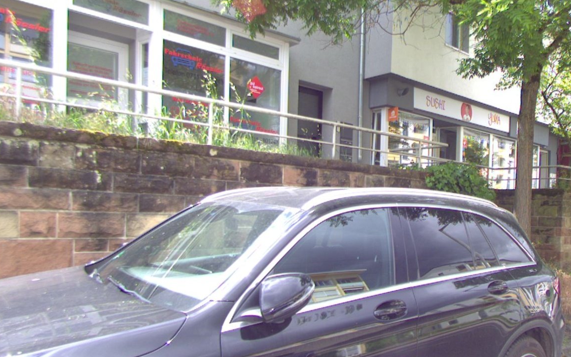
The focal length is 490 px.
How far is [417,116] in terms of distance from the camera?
43.9 ft

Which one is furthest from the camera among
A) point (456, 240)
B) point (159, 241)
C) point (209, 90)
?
point (209, 90)

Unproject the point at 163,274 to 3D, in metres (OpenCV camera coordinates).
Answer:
(-0.79, 0.61, 3.28)

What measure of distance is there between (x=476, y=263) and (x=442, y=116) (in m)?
10.7

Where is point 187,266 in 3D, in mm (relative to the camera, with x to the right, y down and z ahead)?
(-637, 563, 3306)

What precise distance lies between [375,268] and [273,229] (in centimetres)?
188

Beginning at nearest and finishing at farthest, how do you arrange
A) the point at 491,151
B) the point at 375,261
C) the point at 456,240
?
the point at 456,240, the point at 375,261, the point at 491,151

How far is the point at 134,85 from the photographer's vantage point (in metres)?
4.47

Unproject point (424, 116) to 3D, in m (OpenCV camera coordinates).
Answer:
(3.77, -1.61, 13.24)

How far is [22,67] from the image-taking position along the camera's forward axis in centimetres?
404

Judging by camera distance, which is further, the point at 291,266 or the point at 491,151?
the point at 491,151

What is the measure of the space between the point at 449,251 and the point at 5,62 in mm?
3458

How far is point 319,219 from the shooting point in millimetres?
2342

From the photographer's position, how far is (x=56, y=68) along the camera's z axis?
416cm

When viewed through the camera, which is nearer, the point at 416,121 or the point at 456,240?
the point at 456,240

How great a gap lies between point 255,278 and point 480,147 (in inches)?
683

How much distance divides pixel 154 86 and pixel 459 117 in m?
10.8

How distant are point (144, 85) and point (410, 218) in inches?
111

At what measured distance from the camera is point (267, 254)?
372cm

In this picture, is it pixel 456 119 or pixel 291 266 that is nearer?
pixel 291 266

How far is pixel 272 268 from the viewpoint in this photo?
3.52 metres

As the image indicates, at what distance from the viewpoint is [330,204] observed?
7.73 feet

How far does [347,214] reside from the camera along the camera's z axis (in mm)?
2622
